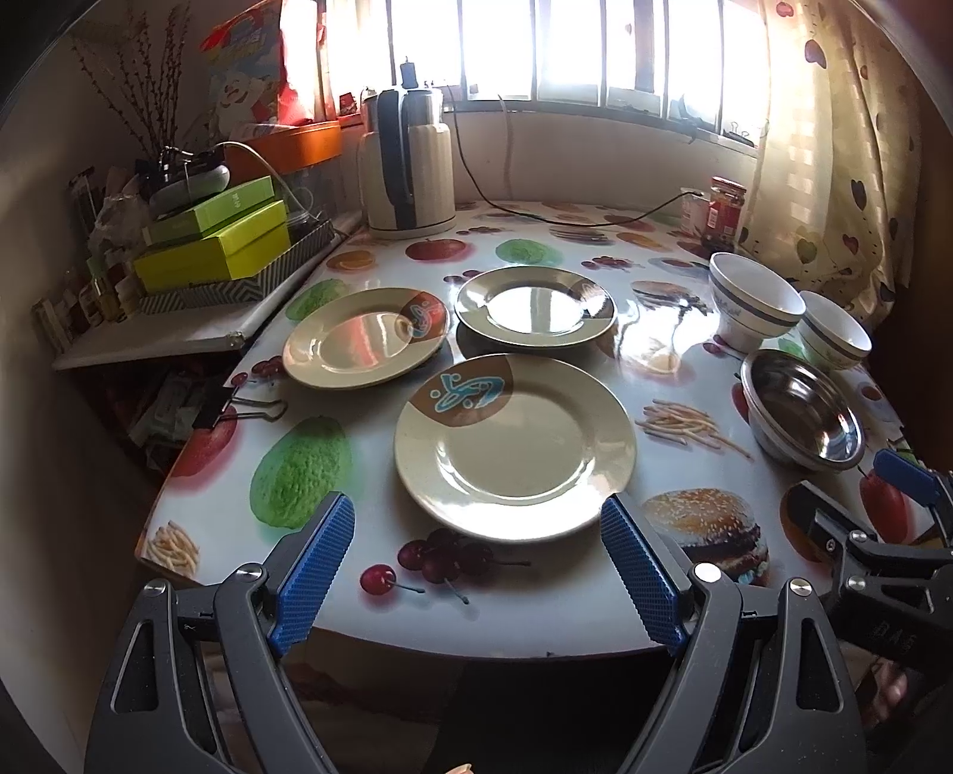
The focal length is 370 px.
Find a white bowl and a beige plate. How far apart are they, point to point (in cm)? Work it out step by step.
White bowl: pixel (759, 307), depth ≈ 23.7 cm
Beige plate: pixel (511, 447), depth ≈ 22.8 cm
Gap in the image plane ≈ 24.8 cm
Depth gap = 23.7 - 22.8 = 0.9 cm
Total distance = √(gap in the image plane² + depth gap²) = √(24.8² + 0.9²) = 24.8 cm
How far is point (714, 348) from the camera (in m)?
0.298
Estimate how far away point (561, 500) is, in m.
0.195
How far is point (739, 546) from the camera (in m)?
0.162
